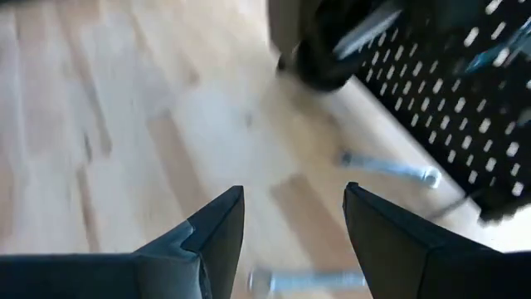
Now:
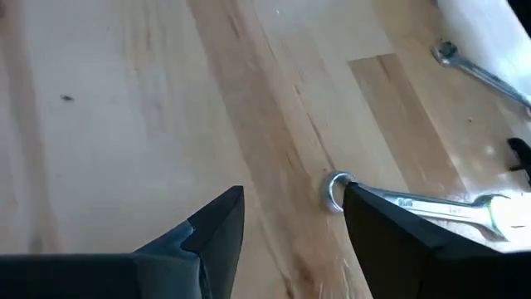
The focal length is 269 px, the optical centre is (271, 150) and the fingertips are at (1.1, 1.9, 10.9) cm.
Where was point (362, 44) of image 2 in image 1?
[274, 169]
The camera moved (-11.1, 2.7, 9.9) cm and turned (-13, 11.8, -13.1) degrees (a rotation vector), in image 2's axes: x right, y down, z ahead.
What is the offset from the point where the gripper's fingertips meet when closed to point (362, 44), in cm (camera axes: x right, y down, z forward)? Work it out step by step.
In image 1: (274, 169)
Lens distortion: small
Corrected for the turn = (274, 169) rotated by (13, -11.8, 13.1) degrees = (221, 101)
Disparity in x = 221 - 362 = -141 px
Pixels from centre = 221 - 271 = -50 px
Depth = (focal length * move right - pixels from centre * move ahead) / disparity = (269 * (-11.1) - (-50) * 9.9) / (-141) = (-2985.9 - (-495)) / (-141) = -2490.9 / (-141) = 17.7 cm
Right of the camera = (x - centre x) * depth / focal length = (362 - 271) * 17.7 / 269 = 6.0 cm
Down from the camera = (y - centre y) * depth / focal length = (44 - 150) * 17.7 / 269 = -7.0 cm
Offset = (right, down, depth) - fingertips = (6.0, -7.0, 17.7) - (1.1, 1.9, 10.9) = (4.9, -8.9, 6.8) cm
Would closing now pinch that exact spot? no
